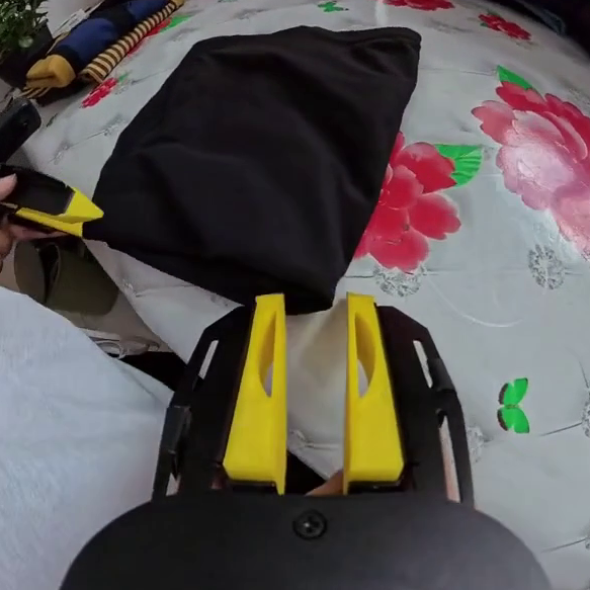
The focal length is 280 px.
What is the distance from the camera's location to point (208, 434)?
0.218ft

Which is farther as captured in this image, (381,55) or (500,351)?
(381,55)

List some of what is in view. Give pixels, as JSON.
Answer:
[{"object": "bed", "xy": [581, 295]}]

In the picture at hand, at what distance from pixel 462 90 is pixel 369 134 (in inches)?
5.12

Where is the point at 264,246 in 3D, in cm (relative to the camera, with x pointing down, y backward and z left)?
(-3.4, -19.4, 2.1)

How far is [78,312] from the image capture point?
3.496 feet

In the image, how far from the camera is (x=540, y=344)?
150mm

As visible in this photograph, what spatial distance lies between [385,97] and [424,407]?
0.257 meters

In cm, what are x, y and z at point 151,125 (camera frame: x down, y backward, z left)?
(-19.3, -26.6, 16.3)

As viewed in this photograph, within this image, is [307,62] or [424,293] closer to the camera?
[424,293]

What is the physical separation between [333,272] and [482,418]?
0.450 ft

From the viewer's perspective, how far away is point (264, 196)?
0.677ft

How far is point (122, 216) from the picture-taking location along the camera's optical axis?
22.3 cm

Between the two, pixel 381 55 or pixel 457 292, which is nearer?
pixel 457 292

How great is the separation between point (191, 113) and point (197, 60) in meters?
0.116

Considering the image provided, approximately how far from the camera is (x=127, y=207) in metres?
0.225

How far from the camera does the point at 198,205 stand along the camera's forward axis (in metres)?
0.210

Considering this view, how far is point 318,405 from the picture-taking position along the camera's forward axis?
0.176m
